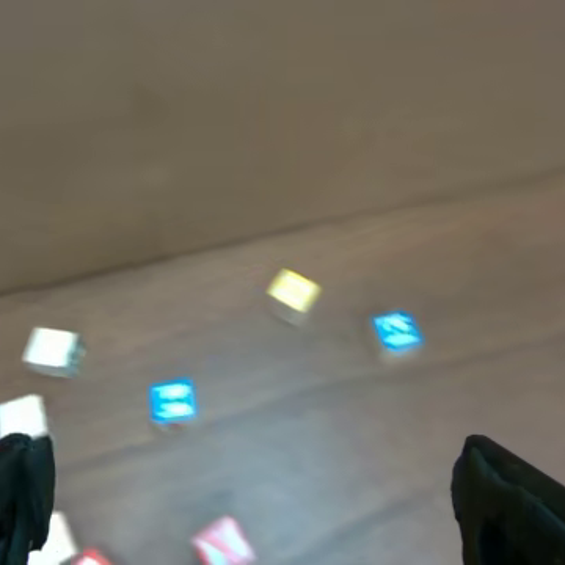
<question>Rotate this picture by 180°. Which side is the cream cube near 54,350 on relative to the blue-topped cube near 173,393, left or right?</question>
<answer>right</answer>
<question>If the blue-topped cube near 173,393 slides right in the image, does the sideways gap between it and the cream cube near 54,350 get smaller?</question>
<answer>no</answer>
